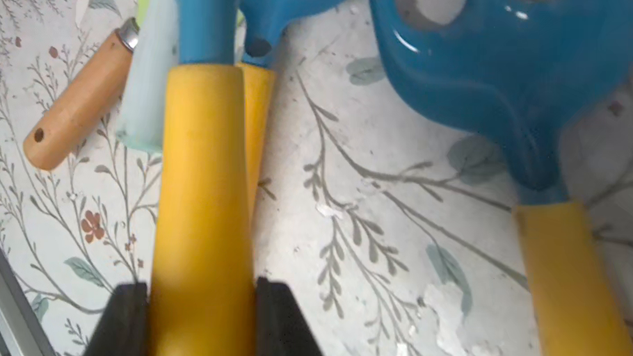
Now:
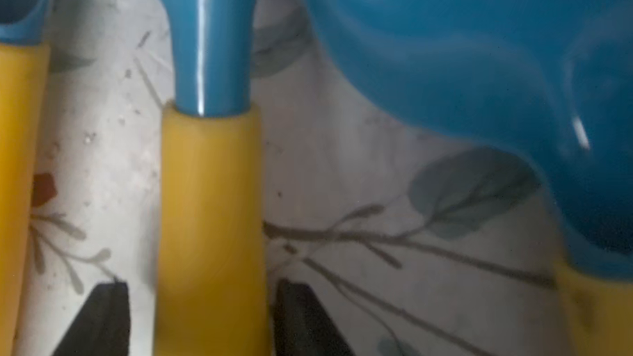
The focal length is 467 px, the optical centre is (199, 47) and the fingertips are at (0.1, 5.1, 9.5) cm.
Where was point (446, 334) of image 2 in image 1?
[469, 245]
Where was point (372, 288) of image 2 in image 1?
[424, 212]
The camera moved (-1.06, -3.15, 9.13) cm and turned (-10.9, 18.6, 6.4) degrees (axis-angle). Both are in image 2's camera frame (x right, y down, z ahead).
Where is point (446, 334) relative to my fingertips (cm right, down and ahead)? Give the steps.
Same point in image 1: (469, 245)
Lens distortion: small
With the camera's turn undone = (469, 245) rotated by (10.9, -18.6, -6.4) degrees = (297, 112)
Shift in y = 112 - 334 = -222 px
Pixels from centre = 112 - 47 = 65 px
Depth = (focal length × move down - pixels from centre × move ahead) / shift = (467 × (-3.15) - 65 × 9.13) / (-222) = (-1471.05 - 593.45) / (-222) = -2064.5 / (-222) = 9.3 cm
Right of the camera ≈ 4.9 cm
Down from the camera ≈ 5.3 cm
Offset = (right, down, depth) - fingertips = (4.9, 5.3, 9.3) - (0.1, 5.1, 9.5) = (4.8, 0.2, -0.2) cm
Would the fingertips close on that exact spot? maybe
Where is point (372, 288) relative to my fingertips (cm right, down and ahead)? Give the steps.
Same point in image 1: (424, 212)
Lens distortion: small
With the camera's turn undone = (424, 212) rotated by (10.9, -18.6, -6.4) degrees = (262, 92)
Shift in y = 92 - 288 = -196 px
Pixels from centre = 92 - 47 = 45 px
Depth = (focal length × move down - pixels from centre × move ahead) / shift = (467 × (-3.15) - 45 × 9.13) / (-196) = (-1471.05 - 410.85) / (-196) = -1881.9 / (-196) = 9.6 cm
Right of the camera ≈ 3.6 cm
Down from the camera ≈ 4.6 cm
Offset = (right, down, depth) - fingertips = (3.6, 4.6, 9.6) - (0.1, 5.1, 9.5) = (3.5, -0.5, 0.1) cm
Would the fingertips close on that exact spot? maybe
